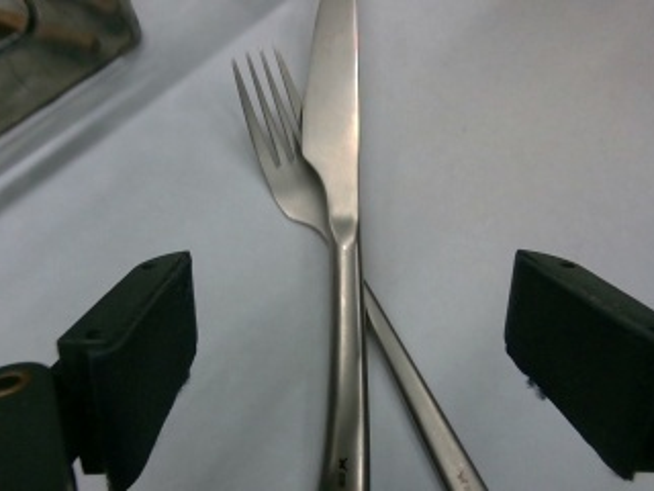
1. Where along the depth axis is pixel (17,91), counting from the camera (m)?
Around 0.148m.
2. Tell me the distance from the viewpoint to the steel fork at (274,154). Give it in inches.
The camera is 6.4in from the steel fork at (274,154).
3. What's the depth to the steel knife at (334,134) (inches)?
6.3in or so.
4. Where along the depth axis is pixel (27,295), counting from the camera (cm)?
Depth: 14.5cm.
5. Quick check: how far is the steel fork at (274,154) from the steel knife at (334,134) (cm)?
approx 2.3cm
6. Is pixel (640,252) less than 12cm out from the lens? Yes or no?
No.
